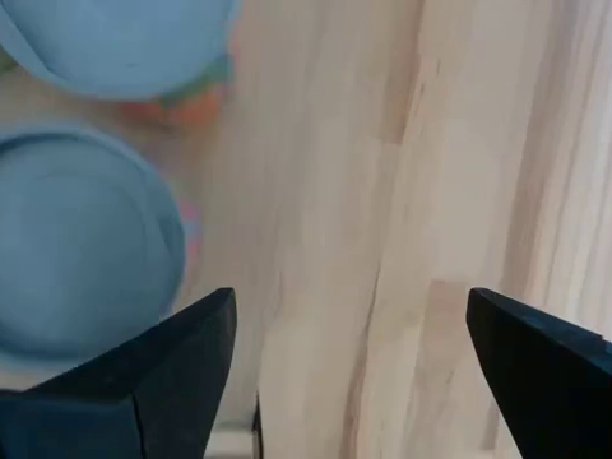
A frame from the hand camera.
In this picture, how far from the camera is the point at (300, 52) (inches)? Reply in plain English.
From where the picture was taken, the point at (300, 52) is about 12.3 inches away.
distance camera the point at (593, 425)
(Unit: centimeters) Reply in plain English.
The point at (593, 425) has a depth from the camera of 6.4 centimeters.
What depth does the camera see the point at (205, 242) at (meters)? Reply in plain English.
Along the camera's viewing axis, the point at (205, 242) is 0.312 meters out.
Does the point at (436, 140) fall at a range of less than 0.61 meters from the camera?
yep
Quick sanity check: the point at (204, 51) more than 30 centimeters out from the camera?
nope
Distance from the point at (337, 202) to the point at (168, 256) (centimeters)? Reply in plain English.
The distance from the point at (168, 256) to the point at (337, 202) is 22.1 centimeters.
